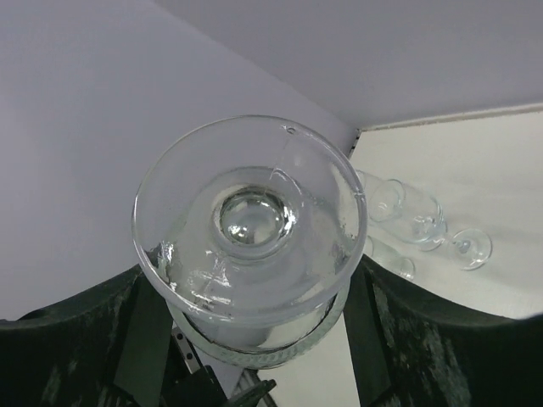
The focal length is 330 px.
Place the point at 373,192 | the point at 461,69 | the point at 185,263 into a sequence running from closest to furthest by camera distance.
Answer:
the point at 185,263 < the point at 373,192 < the point at 461,69

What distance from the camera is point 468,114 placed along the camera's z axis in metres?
0.628

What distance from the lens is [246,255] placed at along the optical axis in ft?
0.289

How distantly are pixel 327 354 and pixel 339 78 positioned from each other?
0.590 m

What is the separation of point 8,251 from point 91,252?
0.465 ft

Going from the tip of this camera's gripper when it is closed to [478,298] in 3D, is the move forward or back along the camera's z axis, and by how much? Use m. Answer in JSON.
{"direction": "forward", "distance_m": 0.332}

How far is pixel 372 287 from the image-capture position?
0.303 ft

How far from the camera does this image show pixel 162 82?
0.732 meters

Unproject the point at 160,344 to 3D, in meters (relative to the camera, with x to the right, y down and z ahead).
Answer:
(-0.038, 0.047, 0.111)

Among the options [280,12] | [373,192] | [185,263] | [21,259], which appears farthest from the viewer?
[21,259]

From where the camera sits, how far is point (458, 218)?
0.558m

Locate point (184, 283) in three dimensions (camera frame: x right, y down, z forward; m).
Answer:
(-0.022, 0.020, 0.083)

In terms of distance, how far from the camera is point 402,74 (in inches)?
24.22

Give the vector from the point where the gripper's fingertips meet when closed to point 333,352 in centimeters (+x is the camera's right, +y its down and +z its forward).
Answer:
(12.8, 27.9, 52.5)

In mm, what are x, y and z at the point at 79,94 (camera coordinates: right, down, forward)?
(-390, -222, 661)

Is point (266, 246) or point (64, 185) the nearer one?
point (266, 246)

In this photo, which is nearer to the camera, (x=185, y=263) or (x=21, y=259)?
(x=185, y=263)

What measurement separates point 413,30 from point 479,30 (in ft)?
0.294

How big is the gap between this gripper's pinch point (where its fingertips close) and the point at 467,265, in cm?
47.9

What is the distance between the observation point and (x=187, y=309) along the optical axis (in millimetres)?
81

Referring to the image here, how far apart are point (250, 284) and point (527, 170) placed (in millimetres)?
569

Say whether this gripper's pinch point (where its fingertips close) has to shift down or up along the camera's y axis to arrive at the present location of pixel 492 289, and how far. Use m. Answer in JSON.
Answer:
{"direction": "down", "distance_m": 0.100}

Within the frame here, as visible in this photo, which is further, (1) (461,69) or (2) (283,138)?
(1) (461,69)

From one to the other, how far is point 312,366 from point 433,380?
719mm

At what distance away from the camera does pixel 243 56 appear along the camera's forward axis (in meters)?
0.813

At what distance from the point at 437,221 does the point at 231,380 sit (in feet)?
2.420

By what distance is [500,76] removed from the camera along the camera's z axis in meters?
0.511
